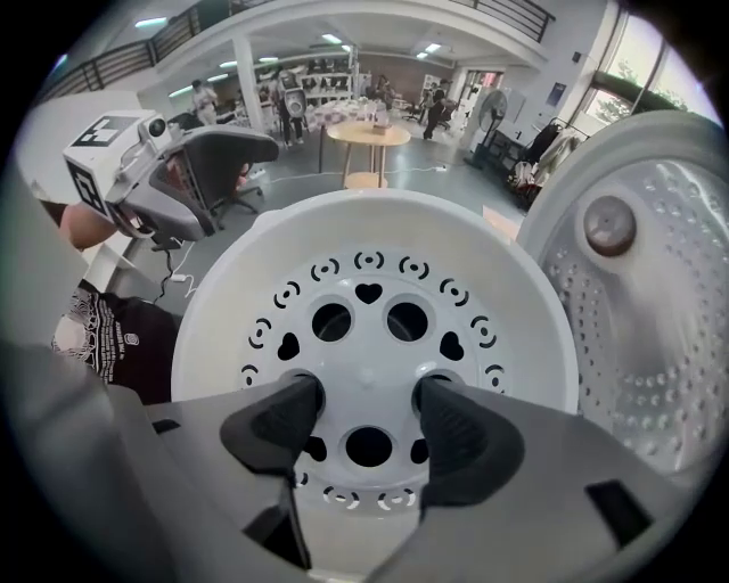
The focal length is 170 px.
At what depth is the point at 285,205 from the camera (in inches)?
66.90

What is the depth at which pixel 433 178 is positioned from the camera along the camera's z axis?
2.398 metres

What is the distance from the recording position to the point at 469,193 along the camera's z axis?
2308 mm

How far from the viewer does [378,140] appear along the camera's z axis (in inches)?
37.36

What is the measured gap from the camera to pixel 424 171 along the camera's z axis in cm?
249.5

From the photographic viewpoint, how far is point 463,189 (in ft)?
7.670
